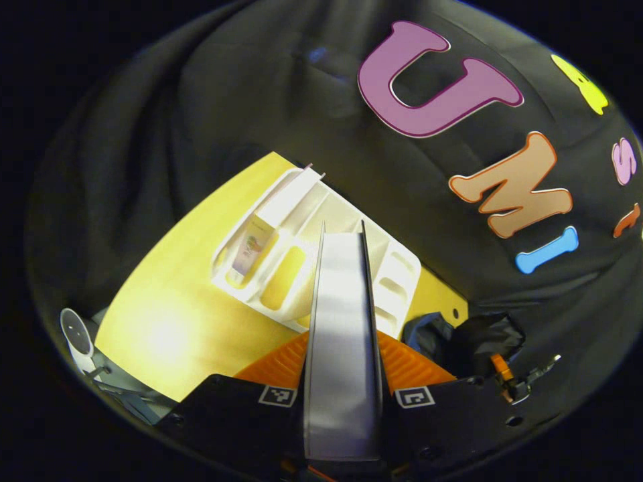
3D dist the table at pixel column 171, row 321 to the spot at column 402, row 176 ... 57.6 centimeters
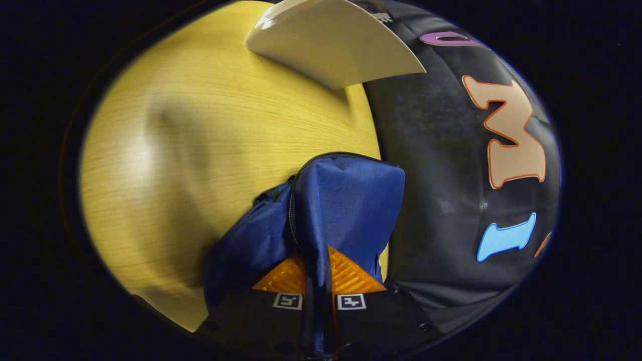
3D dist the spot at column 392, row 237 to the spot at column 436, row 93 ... 55.4 centimeters
